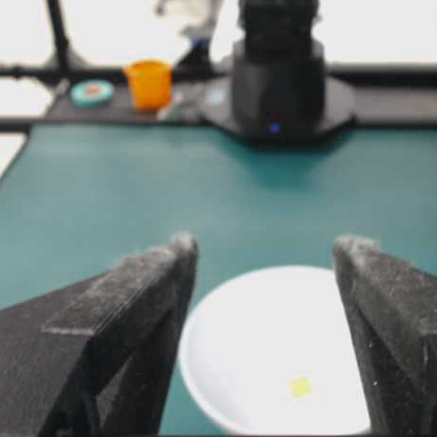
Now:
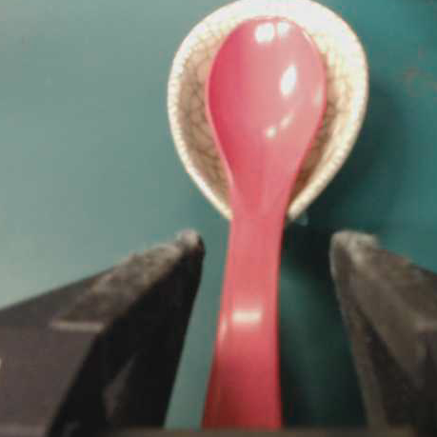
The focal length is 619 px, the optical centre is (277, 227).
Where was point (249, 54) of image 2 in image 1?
out of view
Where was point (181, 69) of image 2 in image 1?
out of view
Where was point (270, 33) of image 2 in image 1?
out of view
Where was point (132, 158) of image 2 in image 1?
out of view
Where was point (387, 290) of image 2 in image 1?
on the gripper
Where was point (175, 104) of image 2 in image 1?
out of view
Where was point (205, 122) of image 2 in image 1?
out of view
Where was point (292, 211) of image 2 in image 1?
out of view
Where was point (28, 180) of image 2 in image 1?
out of view
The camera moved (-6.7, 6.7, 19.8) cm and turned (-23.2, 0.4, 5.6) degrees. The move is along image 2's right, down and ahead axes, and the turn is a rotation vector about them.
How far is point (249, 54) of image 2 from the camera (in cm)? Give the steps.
In image 1: out of view, so can't triangulate
Depth by eye ≈ 21.1 cm
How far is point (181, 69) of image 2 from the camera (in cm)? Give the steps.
In image 1: out of view, so can't triangulate
Depth by eye ≈ 20.1 cm
